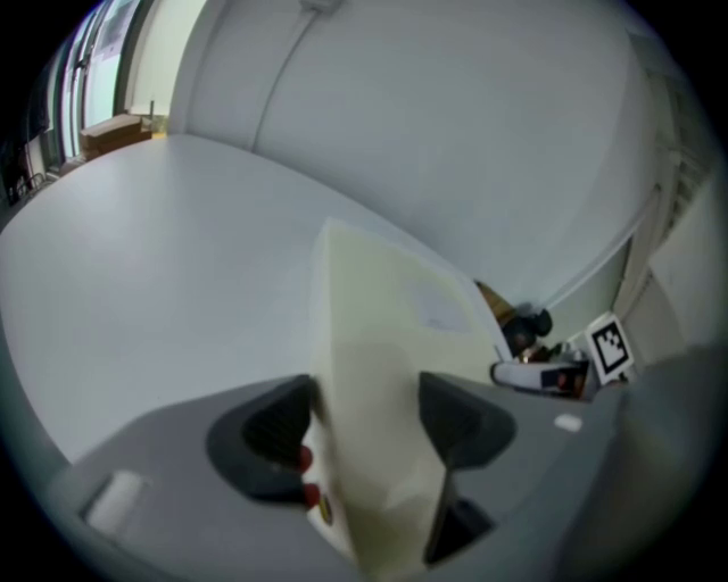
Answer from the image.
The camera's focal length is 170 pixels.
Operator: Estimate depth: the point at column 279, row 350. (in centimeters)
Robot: 14.8 centimeters
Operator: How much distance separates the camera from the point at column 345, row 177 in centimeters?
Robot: 47.1 centimeters
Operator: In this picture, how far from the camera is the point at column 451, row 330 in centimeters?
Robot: 12.9 centimeters
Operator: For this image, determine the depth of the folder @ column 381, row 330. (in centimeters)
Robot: 10.4 centimeters
